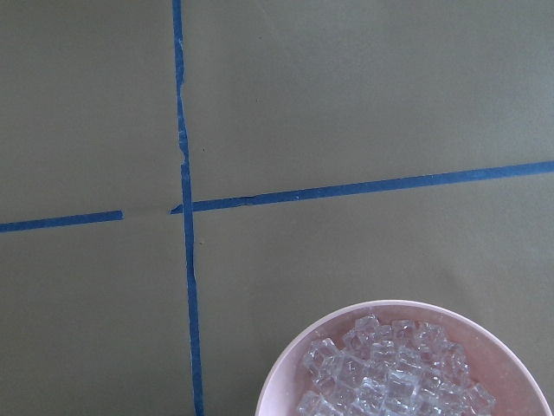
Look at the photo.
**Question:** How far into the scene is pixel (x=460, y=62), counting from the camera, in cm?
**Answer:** Pixel (x=460, y=62) sits about 38.4cm away.

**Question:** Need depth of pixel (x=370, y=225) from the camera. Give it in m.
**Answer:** 0.383m, roughly.

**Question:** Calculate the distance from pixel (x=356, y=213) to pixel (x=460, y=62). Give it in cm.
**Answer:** Looks like 17.6cm.

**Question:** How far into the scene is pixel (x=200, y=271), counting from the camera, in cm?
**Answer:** Roughly 40.5cm from the viewpoint.

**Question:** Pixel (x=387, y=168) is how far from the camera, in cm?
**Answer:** The camera is 38.6cm from pixel (x=387, y=168).

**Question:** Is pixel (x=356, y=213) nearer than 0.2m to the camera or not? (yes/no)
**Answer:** No.

